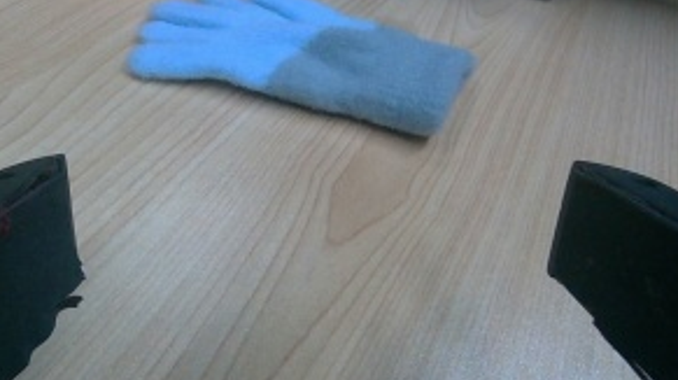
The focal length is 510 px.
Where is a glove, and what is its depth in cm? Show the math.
Pixel: (271, 43)
Opposite edges: (149, 19), (462, 84)
Span in the image = sqrt((462 - 149)**2 + (84 - 19)**2) = 320 px
True span ~ 13.4 cm
Distance = focal length * true span / span in the image = 510 * 13.4 / 320 = 21.4 cm
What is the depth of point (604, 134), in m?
0.202
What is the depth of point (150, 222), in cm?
15.1
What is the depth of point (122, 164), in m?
0.167
